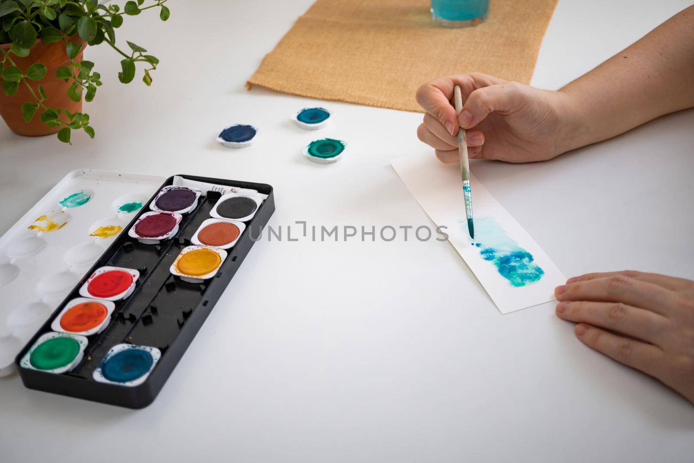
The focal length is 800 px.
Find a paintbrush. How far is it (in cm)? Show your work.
Pixel: (464, 163)
Opposite edges: (456, 85), (473, 238)
Size in the image = sqrt((473 - 456)^2 + (238 - 85)^2) = 154 px
Physical size: about 8.7 cm
Distance from the camera = focal length * physical size / size in the image = 800 * 8.7 / 154 = 45.2 cm
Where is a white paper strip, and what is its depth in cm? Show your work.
Pixel: (492, 235)
Opposite edges: (407, 157), (548, 300)
Size in the image = sqrt((548 - 407)^2 + (300 - 157)^2) = 201 px
Physical size: about 10.8 cm
Distance from the camera = focal length * physical size / size in the image = 800 * 10.8 / 201 = 43.0 cm
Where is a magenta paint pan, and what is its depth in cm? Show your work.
Pixel: (155, 227)
Opposite edges: (128, 234), (182, 219)
Size in the image = sqrt((182 - 128)^2 + (234 - 219)^2) = 56 px
Physical size: about 3.0 cm
Distance from the camera = focal length * physical size / size in the image = 800 * 3.0 / 56 = 42.9 cm
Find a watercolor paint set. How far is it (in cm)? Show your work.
Pixel: (146, 291)
Opposite edges: (55, 392), (248, 183)
Size in the image = sqrt((248 - 55)^2 + (392 - 183)^2) = 284 px
Physical size: about 14.1 cm
Distance from the camera = focal length * physical size / size in the image = 800 * 14.1 / 284 = 39.7 cm
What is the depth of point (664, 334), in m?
0.358
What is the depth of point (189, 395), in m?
0.365
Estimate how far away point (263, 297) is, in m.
0.407
